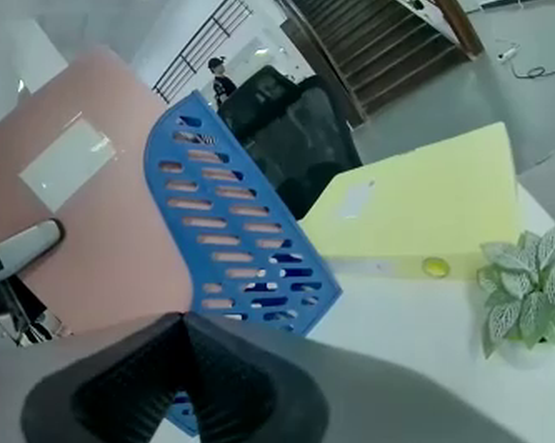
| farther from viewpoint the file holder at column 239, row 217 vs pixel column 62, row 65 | Pixel column 62, row 65. |
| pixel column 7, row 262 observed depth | 13.6 centimetres. |
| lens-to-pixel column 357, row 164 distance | 86.8 centimetres. |
